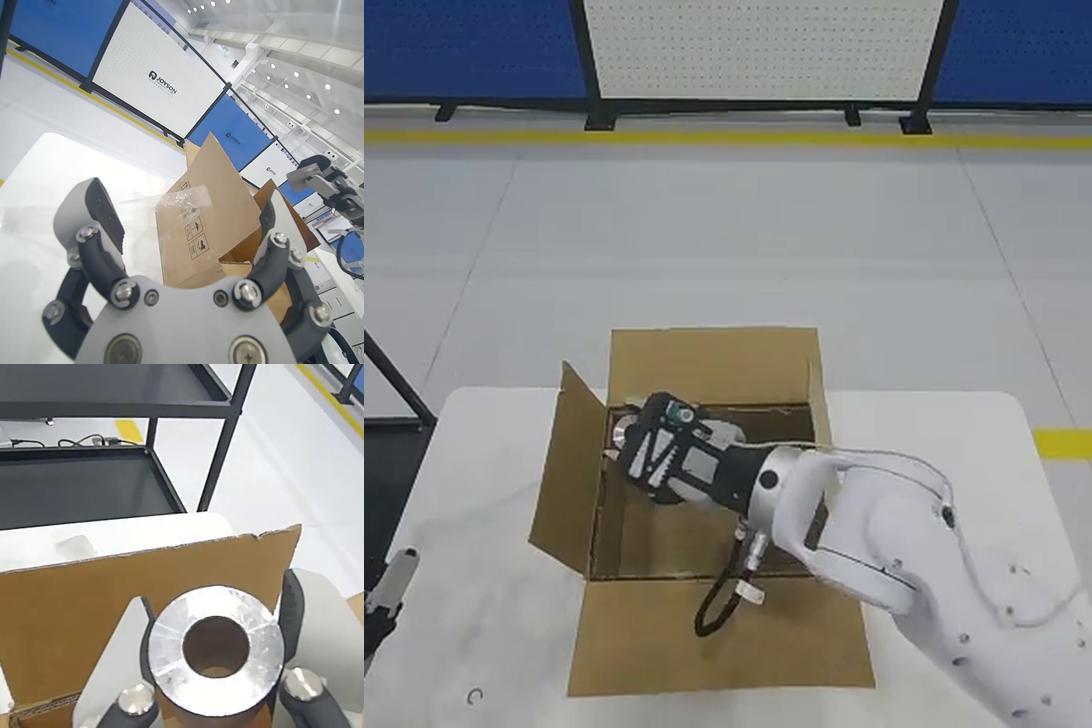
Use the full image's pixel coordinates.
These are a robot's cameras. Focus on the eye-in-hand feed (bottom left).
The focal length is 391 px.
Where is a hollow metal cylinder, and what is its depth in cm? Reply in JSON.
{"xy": [168, 654], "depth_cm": 10.5}
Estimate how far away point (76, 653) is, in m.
0.282
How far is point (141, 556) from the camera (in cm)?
25.9
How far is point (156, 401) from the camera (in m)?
0.660
